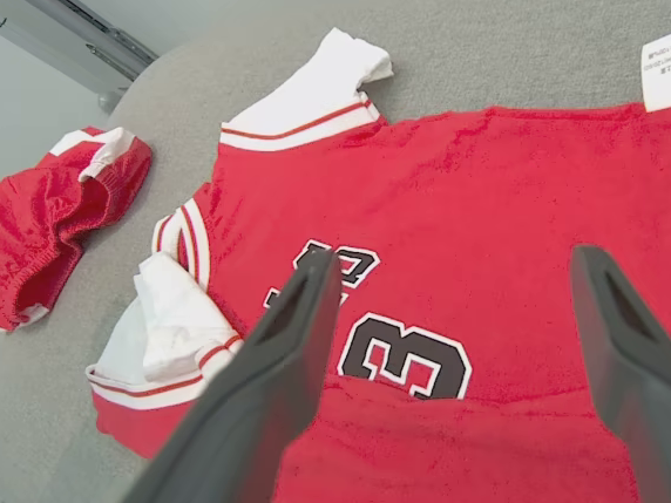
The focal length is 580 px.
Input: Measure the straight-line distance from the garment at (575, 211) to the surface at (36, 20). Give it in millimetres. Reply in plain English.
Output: That's roughly 1104 mm.
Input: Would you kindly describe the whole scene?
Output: A red garment with white trim and black-and-white lettering is spread out on a grey fabric-like surface. Another crumpled red and white piece of fabric lies to the left. Two dark, blurry gripper fingers reach into the view from the bottom left and the right.
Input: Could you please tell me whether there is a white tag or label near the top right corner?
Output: Yes, a white tag with small printing is partly visible at the top right.
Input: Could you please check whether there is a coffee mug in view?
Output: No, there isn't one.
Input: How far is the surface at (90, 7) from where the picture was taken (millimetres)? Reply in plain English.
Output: 1288 mm or so.
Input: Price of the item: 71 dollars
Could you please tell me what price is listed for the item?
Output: The listed price is 71 dollars.
